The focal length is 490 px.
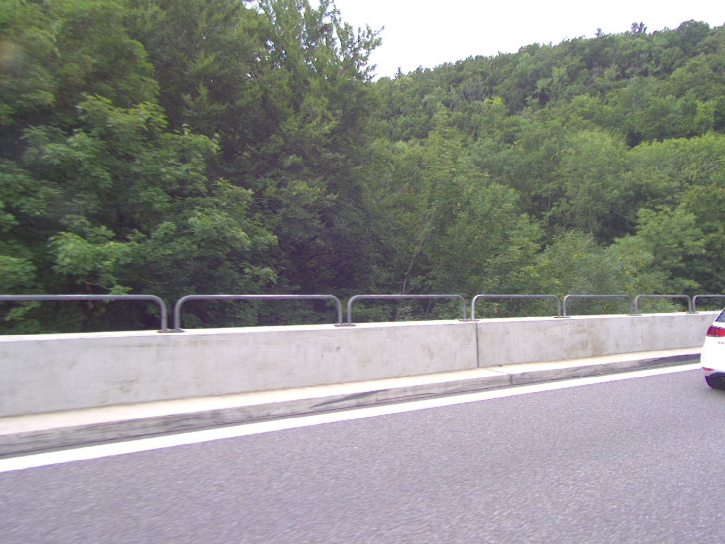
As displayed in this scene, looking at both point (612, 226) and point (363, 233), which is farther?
point (612, 226)

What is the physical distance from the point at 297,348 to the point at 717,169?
62075mm

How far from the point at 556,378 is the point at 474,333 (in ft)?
4.39

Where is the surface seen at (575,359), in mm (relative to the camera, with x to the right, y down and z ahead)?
(3610, 1429, 8516)

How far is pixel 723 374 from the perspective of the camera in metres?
5.99

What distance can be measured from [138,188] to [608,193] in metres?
52.0

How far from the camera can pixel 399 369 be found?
7.04 meters

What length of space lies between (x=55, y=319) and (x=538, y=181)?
60.2 meters

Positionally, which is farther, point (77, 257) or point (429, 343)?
point (429, 343)

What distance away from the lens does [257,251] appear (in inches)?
496

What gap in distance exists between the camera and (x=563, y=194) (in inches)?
2525

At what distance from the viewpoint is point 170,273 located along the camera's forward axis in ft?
28.7

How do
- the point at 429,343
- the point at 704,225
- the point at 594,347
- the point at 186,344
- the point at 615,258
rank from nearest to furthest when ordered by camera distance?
1. the point at 186,344
2. the point at 429,343
3. the point at 594,347
4. the point at 615,258
5. the point at 704,225

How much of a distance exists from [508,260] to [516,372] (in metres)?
7.13

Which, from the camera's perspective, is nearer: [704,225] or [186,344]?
[186,344]

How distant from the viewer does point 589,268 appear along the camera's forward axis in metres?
16.1

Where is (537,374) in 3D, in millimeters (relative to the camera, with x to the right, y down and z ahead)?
(2681, 1527, 7697)

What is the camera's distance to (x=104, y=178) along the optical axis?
749 cm

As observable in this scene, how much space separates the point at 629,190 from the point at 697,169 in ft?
30.8

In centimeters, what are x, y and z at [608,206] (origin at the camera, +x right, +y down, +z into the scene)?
(2751, -704, 5665)

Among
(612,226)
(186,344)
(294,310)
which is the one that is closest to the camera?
(186,344)

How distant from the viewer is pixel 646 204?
178ft

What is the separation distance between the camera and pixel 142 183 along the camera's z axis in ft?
27.1
